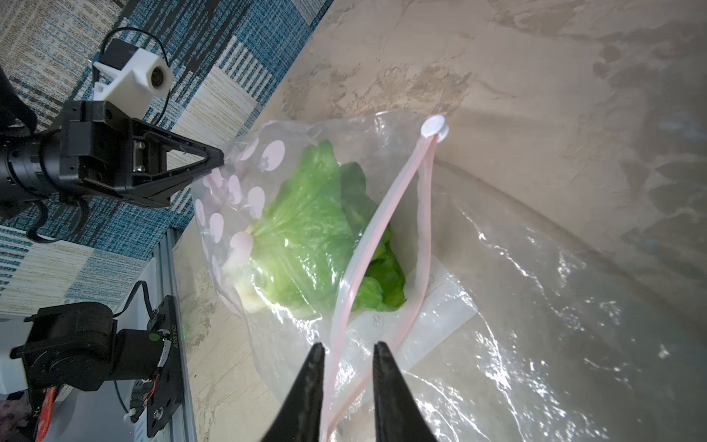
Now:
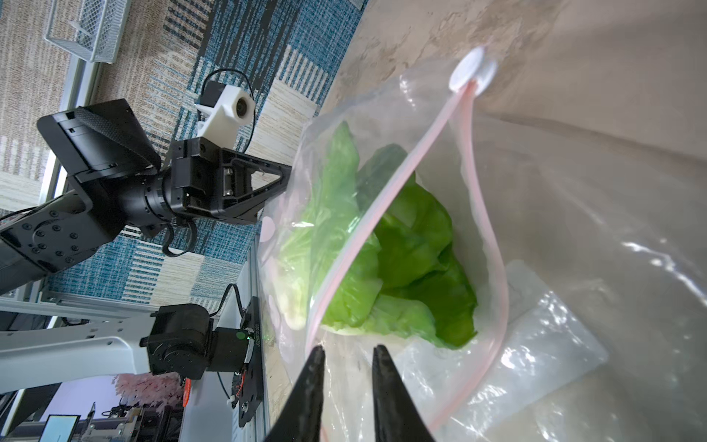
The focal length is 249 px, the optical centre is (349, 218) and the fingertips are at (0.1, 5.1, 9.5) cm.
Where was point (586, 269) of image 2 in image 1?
[471, 260]
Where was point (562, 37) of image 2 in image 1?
[466, 113]
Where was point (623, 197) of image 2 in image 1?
[492, 220]
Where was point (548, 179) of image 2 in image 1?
[455, 203]
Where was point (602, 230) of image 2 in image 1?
[481, 238]
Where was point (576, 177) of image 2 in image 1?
[470, 205]
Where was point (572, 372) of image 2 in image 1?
[461, 321]
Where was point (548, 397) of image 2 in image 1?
[448, 339]
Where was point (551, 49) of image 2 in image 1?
[459, 119]
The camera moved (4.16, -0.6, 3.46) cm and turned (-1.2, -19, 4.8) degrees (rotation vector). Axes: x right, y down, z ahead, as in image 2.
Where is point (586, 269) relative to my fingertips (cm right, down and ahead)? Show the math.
In image 1: (471, 260)
Lens distortion: small
With the camera's turn undone = (471, 260) rotated by (1.2, 19, -4.8) degrees = (602, 248)
Shift in y = 248 - 269 = -21 px
Pixels from centre = 248 - 218 = 30 px
Depth = (focal length * move down - pixels from centre * move ahead) / shift = (249 * (-0.6) - 30 * 3.46) / (-21) = (-149.4 - 103.8) / (-21) = -253.2 / (-21) = 12.1 cm
Right of the camera ~ 11.6 cm
Down from the camera ~ 2.3 cm
From the fingertips = (right, down, depth) - fingertips = (11.6, 2.3, 12.1) - (0.1, 5.1, 9.5) = (11.5, -2.8, 2.6) cm
Between the fingers? no
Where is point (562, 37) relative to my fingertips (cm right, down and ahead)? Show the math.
In image 1: (466, 113)
Lens distortion: small
With the camera's turn undone = (466, 113) rotated by (1.2, 19, -4.8) degrees = (580, 63)
Shift in y = 63 - 37 = 26 px
Pixels from centre = 63 - 218 = -155 px
Depth = (focal length * move down - pixels from centre * move ahead) / shift = (249 * (-0.6) - (-155) * 3.46) / 26 = (-149.4 - (-536.3)) / 26 = 386.9 / 26 = 14.9 cm
Right of the camera ~ 12.8 cm
Down from the camera ~ -10.2 cm
From the fingertips = (right, down, depth) - fingertips = (12.8, -10.2, 14.9) - (0.1, 5.1, 9.5) = (12.7, -15.3, 5.4) cm
Between the fingers? no
